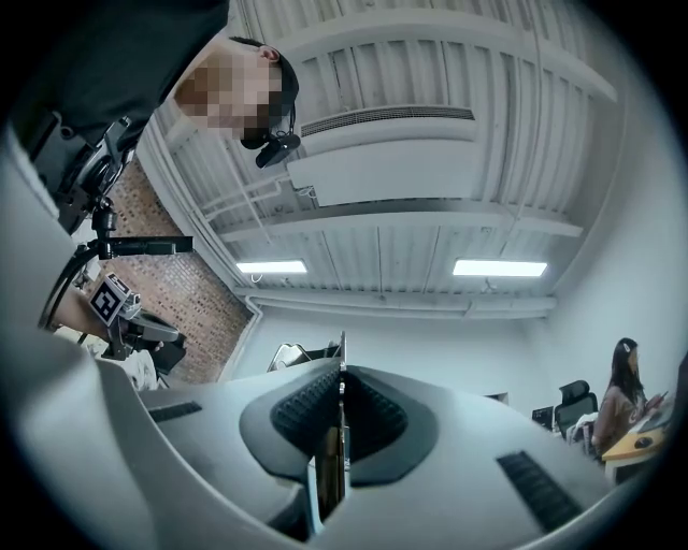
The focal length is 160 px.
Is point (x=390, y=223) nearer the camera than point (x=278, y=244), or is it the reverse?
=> point (x=390, y=223)
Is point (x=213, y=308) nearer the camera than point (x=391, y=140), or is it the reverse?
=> point (x=391, y=140)
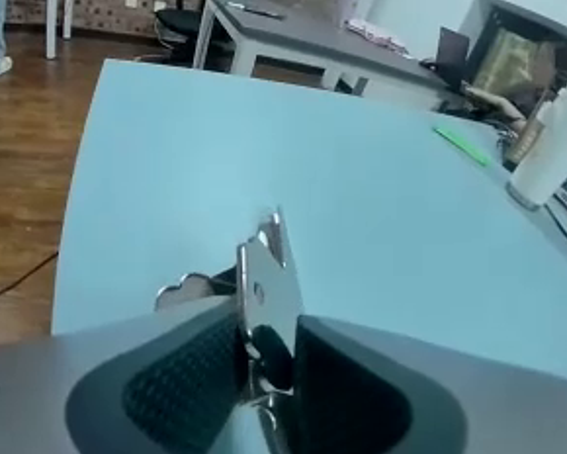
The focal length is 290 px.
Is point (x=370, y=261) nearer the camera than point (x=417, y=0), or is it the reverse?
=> point (x=370, y=261)
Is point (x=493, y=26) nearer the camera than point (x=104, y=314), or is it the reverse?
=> point (x=104, y=314)
